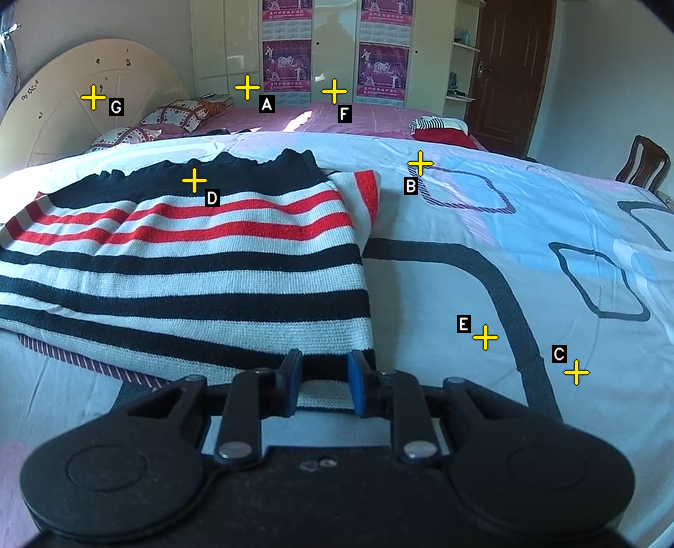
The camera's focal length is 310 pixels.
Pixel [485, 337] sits 18 centimeters from the camera.
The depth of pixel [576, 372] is 16 centimeters.
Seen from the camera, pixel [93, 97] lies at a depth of 104 centimeters.
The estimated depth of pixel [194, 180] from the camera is 32 centimeters.
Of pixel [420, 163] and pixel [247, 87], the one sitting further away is pixel [247, 87].
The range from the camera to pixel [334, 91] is 222 centimeters.
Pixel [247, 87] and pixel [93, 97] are 144 centimeters apart.
